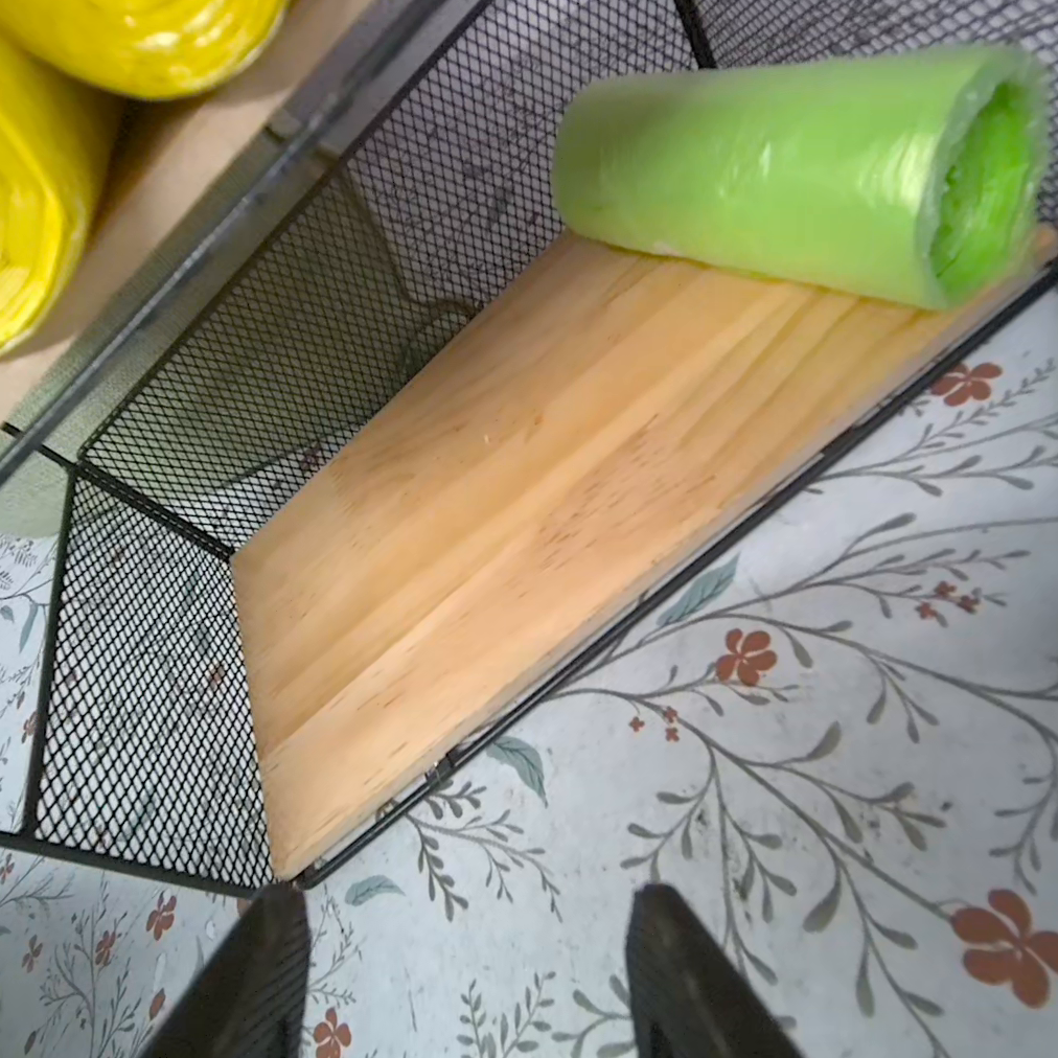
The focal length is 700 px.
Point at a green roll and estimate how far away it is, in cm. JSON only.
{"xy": [852, 171], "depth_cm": 16.6}
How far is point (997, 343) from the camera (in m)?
0.188
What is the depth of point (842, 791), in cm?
16.7
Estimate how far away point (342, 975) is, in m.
0.224
